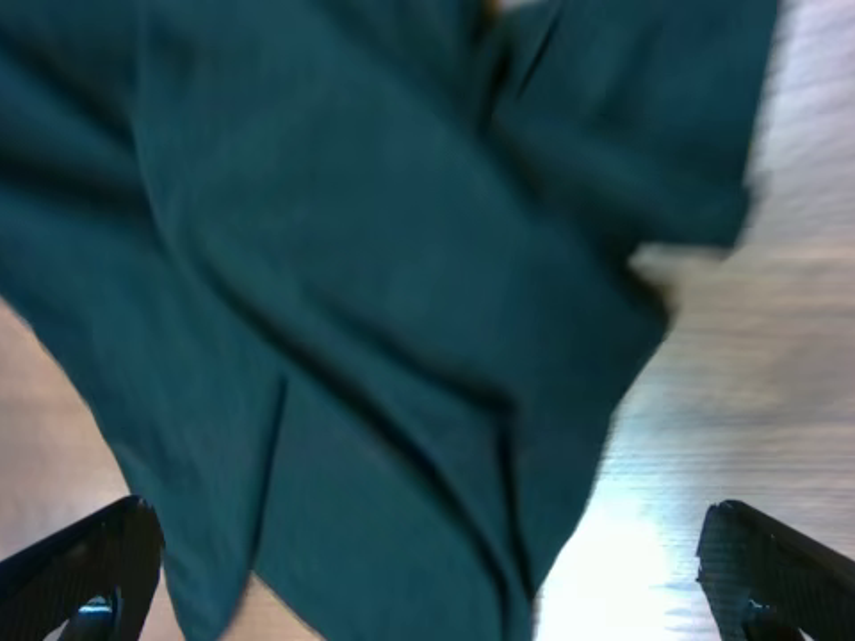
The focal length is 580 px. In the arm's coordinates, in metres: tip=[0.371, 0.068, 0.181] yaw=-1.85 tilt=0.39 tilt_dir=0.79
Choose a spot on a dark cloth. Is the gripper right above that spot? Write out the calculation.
Dark cloth: pixel (301, 203)
Spot straight below the gripper: (570, 305)
Offset right in the picture ≈ -0.141 m
Offset up in the picture ≈ 0.042 m
Picture right, in the arm's axes = (cos(yaw), sin(yaw)) = (cos(-1.85), sin(-1.85)) = (-0.276, -0.961)
Picture up, in the arm's axes = (-sin(yaw), cos(yaw)) = (0.961, -0.276)
Move = offset right · picture right + offset up · picture up = -0.141 · (-0.276, -0.961) + 0.042 · (0.961, -0.276) = (0.079, 0.124) m
Goal = tip + move = (0.371, 0.068) + (0.079, 0.124) = (0.450, 0.192) m
Length of the move = √(0.079² + 0.124²) = 0.147 m
Lined up (within 0.02 m)? 0.147 ≥ 0.02, so no
